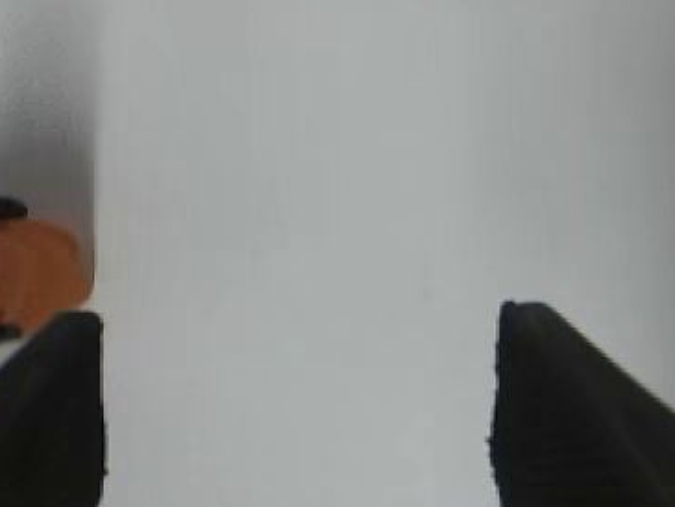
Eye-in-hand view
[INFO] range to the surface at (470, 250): 43.5 centimeters.
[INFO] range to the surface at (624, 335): 41.8 centimeters.
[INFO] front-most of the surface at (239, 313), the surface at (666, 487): The surface at (666, 487).
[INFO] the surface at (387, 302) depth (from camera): 44.5 centimeters.
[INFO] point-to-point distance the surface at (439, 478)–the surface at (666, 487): 36.8 centimeters.
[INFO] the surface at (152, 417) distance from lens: 47.4 centimeters.
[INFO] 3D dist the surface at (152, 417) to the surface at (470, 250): 18.5 centimeters.
